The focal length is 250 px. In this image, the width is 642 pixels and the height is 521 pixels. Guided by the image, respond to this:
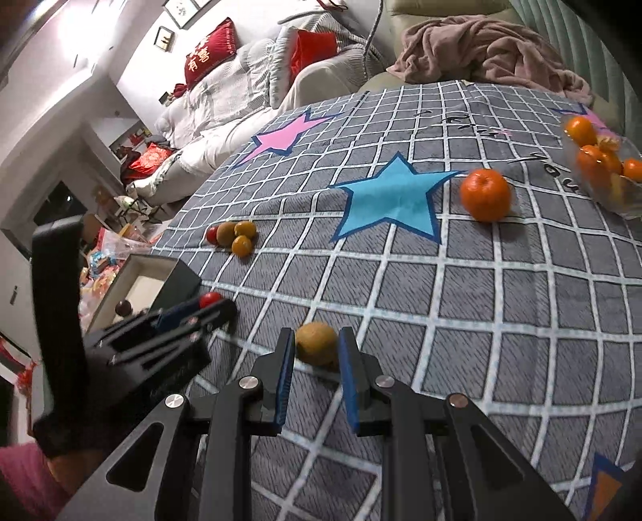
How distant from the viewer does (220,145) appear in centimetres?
121.1

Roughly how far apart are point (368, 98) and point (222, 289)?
0.453 meters

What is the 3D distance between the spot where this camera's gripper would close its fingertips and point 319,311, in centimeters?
3.6

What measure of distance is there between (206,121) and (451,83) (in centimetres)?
206.7

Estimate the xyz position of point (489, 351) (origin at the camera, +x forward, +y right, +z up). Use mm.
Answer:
(101, 91, -41)

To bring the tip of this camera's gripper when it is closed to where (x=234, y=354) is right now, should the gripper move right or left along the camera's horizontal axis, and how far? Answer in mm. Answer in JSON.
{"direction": "left", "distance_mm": 61}

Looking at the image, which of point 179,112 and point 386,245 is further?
point 179,112

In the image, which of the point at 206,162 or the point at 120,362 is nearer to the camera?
the point at 120,362

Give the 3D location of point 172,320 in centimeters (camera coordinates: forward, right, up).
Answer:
(17.3, -11.5, -3.7)

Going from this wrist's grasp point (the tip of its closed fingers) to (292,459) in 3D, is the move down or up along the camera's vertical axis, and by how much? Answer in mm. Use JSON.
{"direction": "down", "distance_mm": 68}

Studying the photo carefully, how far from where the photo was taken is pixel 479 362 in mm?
101

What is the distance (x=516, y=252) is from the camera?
0.121 metres

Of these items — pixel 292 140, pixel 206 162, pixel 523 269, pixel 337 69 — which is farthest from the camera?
pixel 206 162

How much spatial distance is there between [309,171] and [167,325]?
0.231 metres

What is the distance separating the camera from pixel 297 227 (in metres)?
0.228

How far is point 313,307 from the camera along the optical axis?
16.7cm

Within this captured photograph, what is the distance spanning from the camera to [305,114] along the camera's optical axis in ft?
1.544

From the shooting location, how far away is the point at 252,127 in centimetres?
104.9

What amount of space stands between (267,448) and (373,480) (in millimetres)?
65

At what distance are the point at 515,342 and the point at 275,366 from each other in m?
0.121

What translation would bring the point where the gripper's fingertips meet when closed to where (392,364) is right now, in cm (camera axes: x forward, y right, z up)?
(-0.7, 4.1, -1.3)

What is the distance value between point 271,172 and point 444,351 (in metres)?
0.319

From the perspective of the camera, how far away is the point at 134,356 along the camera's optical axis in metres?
0.107

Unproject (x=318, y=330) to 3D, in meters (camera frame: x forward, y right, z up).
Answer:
(0.125, 0.002, -0.029)

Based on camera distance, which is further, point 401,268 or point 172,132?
point 172,132

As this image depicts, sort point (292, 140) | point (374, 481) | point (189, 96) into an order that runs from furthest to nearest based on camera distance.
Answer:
point (189, 96) > point (292, 140) > point (374, 481)

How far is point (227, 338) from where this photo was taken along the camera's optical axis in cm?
18.3
